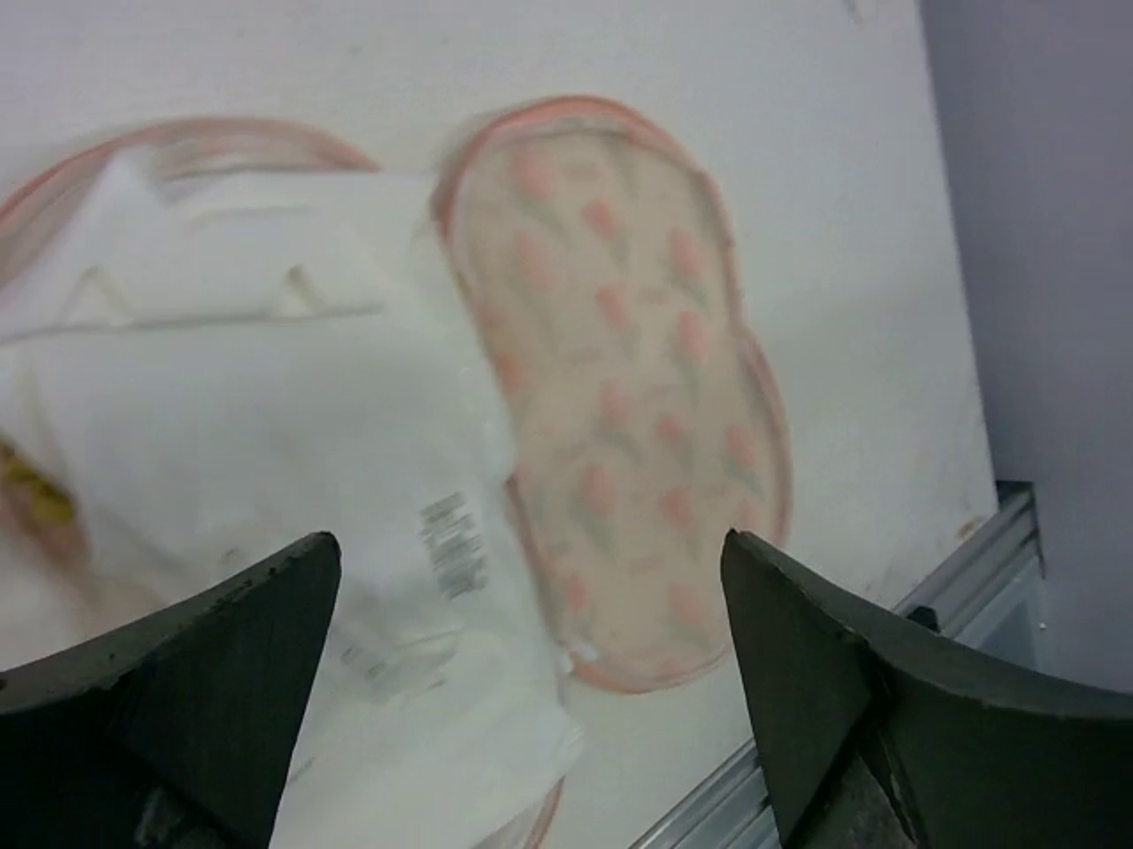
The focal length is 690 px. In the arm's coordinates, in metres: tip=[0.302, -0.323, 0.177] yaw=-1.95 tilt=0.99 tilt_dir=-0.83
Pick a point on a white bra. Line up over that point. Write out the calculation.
White bra: pixel (231, 407)
Spot straight below the gripper: (382, 504)
Error right in the picture ~ -0.047 m
Error up in the picture ~ 0.031 m
Picture right, in the arm's axes = (cos(yaw), sin(yaw)) = (cos(-1.95), sin(-1.95)) = (-0.370, -0.929)
Picture up, in the arm's axes = (-sin(yaw), cos(yaw)) = (0.929, -0.370)
Move = error right * picture right + error up * picture up = -0.047 * (-0.370, -0.929) + 0.031 * (0.929, -0.370) = (0.046, 0.032) m
Target = tip + move = (0.302, -0.323) + (0.046, 0.032) = (0.348, -0.291) m
Length of the move = sqrt(0.046**2 + 0.032**2) = 0.056 m
Lined up already (within 0.02 m)? 0.056 >= 0.02, so no
